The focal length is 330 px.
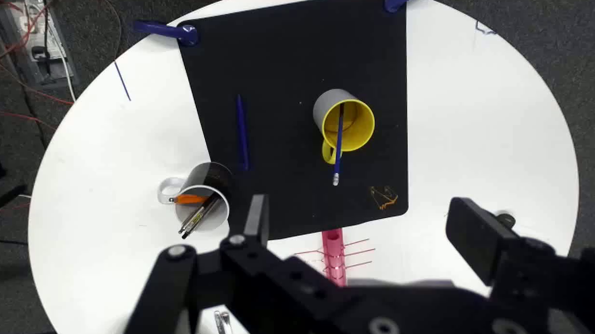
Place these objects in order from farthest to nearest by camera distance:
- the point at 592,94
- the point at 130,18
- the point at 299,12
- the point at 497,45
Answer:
the point at 592,94, the point at 130,18, the point at 497,45, the point at 299,12

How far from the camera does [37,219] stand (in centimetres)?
61.2

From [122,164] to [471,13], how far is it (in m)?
1.350

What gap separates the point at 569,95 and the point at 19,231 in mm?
2529

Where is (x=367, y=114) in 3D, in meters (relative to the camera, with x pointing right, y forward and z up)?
(0.109, 0.519, 0.082)

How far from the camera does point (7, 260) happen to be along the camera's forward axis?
1.528 m

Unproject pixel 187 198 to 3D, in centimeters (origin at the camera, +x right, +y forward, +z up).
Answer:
(-17.5, 52.5, -5.1)

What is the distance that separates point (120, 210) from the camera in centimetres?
62.3

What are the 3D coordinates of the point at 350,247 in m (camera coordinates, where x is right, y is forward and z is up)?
(0.115, 0.713, -0.174)

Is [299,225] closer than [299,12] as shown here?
No

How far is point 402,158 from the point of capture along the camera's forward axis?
0.642 metres

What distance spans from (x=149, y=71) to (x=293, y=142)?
0.268 meters

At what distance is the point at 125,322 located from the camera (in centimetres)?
72.8

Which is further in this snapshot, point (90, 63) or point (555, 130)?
point (90, 63)

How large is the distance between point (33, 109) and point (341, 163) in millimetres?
1336

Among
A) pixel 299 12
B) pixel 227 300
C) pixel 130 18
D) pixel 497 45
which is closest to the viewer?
pixel 227 300

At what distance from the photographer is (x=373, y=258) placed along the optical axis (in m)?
0.731

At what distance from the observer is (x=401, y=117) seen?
60.8 cm

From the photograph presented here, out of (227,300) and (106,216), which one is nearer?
(227,300)

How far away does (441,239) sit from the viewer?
73.0 cm

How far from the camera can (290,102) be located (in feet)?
1.890

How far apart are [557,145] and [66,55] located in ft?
5.105

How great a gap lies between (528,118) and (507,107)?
0.181ft
